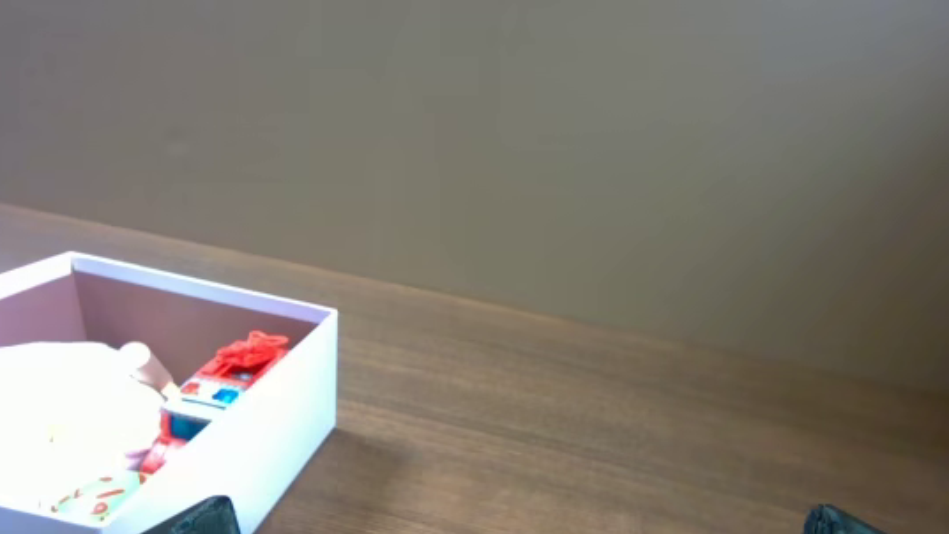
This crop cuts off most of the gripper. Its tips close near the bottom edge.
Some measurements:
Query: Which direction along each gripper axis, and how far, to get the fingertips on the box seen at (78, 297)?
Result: left 30.8 cm, down 7.7 cm, forward 28.1 cm
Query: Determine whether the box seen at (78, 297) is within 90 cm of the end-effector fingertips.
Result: yes
